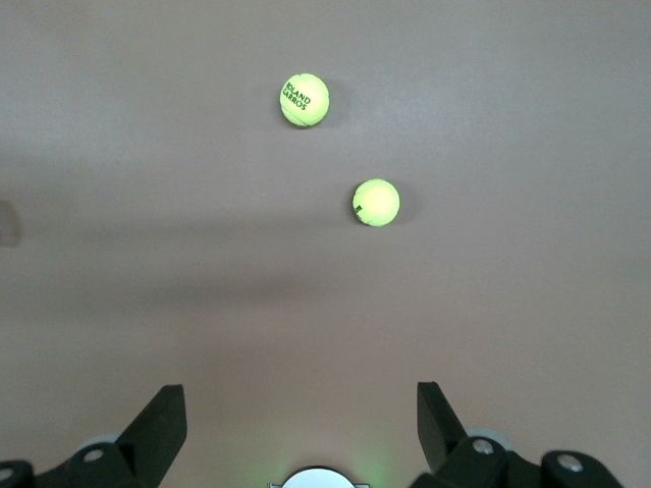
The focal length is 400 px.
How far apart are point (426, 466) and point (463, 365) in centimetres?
20.7

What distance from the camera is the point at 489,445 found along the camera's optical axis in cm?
10.2

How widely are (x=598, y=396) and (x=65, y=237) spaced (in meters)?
0.926

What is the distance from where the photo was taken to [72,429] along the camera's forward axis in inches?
27.71

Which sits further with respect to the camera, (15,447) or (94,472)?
(15,447)

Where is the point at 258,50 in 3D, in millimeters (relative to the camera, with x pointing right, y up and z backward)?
(-96, 278, -564)

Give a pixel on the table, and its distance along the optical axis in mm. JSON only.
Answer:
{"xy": [301, 402], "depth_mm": 681}

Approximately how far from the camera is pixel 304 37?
1.835 ft

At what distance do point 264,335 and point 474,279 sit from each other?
0.354 metres

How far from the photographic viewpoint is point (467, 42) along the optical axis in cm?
55.5

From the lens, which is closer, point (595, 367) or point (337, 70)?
point (337, 70)

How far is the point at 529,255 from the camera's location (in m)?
0.617

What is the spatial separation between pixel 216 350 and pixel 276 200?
0.906 ft

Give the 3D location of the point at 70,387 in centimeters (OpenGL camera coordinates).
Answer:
(-44.7, -25.2, -68.5)

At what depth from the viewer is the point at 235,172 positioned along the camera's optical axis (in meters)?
0.601

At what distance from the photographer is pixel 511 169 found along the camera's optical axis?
23.25 inches

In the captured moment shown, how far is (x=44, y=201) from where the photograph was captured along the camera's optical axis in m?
0.616

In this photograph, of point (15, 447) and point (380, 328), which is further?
point (15, 447)
